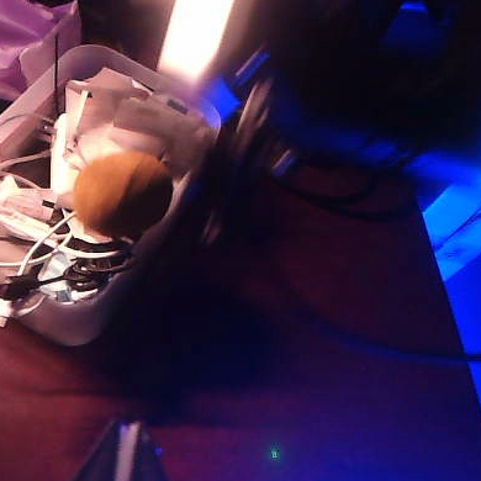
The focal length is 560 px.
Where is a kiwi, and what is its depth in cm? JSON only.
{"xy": [123, 191], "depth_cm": 36.3}
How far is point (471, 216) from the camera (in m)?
0.673
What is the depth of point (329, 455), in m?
0.425
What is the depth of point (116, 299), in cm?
41.9
